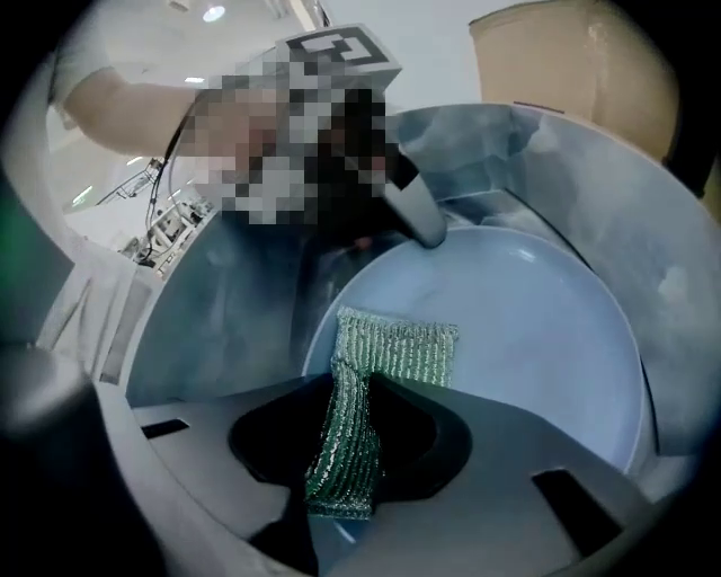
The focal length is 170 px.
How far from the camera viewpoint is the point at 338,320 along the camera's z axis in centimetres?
11.5

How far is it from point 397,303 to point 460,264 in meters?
0.064

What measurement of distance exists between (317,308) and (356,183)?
0.413 ft

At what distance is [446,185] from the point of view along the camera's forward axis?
19.9 cm

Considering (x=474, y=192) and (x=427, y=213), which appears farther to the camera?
(x=474, y=192)

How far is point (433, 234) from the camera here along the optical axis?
0.120m

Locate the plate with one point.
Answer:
(542, 328)

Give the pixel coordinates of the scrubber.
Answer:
[392, 347]

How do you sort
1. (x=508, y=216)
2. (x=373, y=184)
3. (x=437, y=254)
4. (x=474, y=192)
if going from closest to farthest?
(x=373, y=184) → (x=437, y=254) → (x=508, y=216) → (x=474, y=192)

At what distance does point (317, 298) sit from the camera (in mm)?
185

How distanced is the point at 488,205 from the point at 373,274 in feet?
0.669

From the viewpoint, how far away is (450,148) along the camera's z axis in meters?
0.159

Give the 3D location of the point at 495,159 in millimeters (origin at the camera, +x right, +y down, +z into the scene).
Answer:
(190, -183, 166)

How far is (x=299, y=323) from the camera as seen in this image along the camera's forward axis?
17.1 centimetres

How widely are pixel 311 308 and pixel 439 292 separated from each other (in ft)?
0.421

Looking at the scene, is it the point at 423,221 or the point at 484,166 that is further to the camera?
the point at 484,166

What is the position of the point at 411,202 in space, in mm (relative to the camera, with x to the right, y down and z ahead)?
(35, -58, 103)

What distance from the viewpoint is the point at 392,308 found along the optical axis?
136mm

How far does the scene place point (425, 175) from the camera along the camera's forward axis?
0.614 feet
